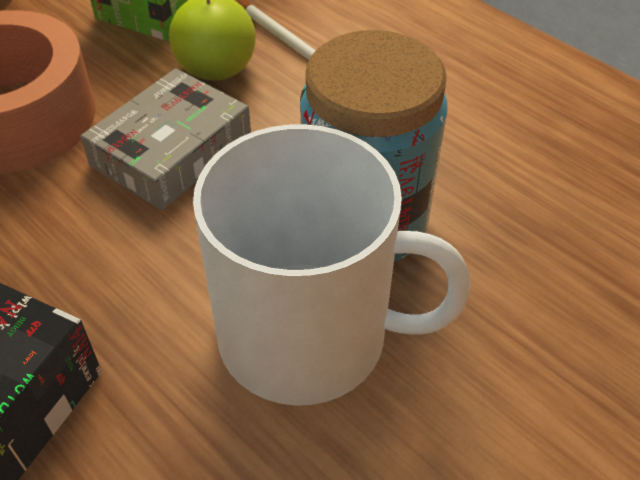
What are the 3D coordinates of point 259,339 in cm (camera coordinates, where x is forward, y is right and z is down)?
(34.7, -2.7, 4.5)

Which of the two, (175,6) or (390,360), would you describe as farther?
(175,6)

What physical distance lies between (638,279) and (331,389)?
0.192 m

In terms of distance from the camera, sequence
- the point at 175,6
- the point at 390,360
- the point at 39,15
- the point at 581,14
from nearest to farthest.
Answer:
the point at 390,360
the point at 39,15
the point at 175,6
the point at 581,14

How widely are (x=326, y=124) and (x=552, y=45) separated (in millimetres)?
284

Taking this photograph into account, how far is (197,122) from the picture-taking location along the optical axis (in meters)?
0.484

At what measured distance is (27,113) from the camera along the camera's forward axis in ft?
1.530

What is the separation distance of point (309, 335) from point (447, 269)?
6.8 centimetres

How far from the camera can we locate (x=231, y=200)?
1.232 ft

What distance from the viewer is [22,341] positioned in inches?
13.91

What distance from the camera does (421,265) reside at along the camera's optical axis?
0.446m

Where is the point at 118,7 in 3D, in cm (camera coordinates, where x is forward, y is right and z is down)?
(58.0, -15.1, -17.5)

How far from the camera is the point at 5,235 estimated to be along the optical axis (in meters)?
0.459

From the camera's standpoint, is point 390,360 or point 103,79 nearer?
point 390,360

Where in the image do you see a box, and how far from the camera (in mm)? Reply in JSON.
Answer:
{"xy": [165, 137], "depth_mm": 475}

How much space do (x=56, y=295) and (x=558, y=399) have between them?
27.5 centimetres

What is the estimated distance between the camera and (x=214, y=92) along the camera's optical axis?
0.503 metres

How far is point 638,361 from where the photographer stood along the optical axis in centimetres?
40.5
